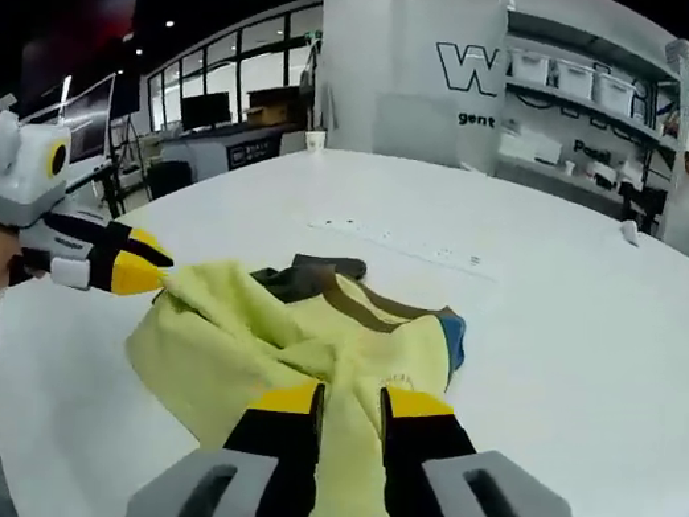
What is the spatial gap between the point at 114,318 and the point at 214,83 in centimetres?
496.0

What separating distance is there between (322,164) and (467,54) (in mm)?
2160

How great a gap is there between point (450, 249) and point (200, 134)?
2.600 meters

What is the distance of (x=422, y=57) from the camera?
77.86 inches

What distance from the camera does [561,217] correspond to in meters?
0.518

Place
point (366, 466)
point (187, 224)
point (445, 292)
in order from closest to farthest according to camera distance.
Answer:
point (366, 466)
point (445, 292)
point (187, 224)

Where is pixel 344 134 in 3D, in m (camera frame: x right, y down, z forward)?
(0.004, -1.156, 2.411)

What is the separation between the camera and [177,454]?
0.130 m

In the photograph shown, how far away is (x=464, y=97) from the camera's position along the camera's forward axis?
2006 mm

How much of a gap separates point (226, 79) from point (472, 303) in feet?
15.887

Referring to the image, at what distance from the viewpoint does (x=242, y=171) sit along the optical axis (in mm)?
763

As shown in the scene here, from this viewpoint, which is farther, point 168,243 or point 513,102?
point 513,102

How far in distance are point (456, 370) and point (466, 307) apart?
85mm

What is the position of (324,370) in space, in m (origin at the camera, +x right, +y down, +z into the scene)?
(-0.013, 0.076, 0.177)

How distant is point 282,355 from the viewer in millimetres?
190

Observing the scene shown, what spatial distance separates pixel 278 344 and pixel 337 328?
0.051 meters

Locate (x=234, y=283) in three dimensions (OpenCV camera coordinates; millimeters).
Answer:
(-84, 19, 201)

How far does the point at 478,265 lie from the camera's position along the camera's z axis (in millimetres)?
338

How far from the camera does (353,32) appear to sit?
75.92 inches

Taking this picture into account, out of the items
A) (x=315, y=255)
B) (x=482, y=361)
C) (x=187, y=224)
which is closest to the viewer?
(x=482, y=361)

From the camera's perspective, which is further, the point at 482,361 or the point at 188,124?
the point at 188,124

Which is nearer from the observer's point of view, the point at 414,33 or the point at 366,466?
the point at 366,466

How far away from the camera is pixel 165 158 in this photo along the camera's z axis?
2.302 m
